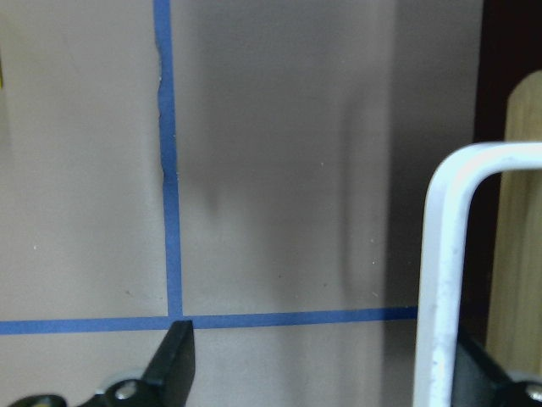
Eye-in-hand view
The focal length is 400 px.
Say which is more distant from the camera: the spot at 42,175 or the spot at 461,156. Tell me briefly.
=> The spot at 42,175.
